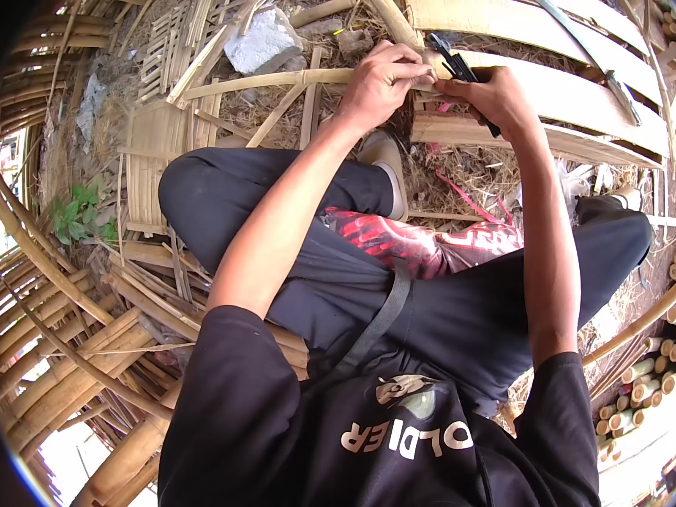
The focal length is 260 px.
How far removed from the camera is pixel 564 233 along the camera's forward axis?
0.20m

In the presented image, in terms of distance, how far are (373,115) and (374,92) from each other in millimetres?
28

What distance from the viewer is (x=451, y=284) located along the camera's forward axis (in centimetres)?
32.3

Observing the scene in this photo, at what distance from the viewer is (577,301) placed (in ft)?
0.66

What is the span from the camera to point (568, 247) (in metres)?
0.20

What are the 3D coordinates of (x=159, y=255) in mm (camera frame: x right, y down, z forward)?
(-686, 10, 820)

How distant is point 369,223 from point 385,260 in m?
0.07

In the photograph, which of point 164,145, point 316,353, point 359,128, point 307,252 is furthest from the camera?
point 164,145

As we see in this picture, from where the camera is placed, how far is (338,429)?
196mm

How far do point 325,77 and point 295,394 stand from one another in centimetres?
39.8

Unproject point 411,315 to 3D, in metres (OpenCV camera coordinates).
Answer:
(0.092, 0.079, 0.316)

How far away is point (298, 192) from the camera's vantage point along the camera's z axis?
10.63 inches

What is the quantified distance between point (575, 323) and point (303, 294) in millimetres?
343

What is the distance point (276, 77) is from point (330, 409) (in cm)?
46.4

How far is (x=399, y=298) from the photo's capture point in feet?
1.04

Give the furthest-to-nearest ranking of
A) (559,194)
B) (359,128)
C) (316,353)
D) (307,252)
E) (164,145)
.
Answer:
(164,145) > (316,353) > (307,252) > (359,128) > (559,194)

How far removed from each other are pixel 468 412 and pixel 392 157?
561mm

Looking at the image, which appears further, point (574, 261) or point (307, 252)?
point (307, 252)

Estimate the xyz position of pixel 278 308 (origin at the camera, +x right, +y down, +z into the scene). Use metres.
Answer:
(-0.080, 0.073, 0.336)

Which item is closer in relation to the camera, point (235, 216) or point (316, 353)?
point (235, 216)

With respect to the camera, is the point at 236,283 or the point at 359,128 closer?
the point at 236,283

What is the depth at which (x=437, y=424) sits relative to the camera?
19.3cm

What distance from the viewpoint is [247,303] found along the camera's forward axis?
25.0 cm
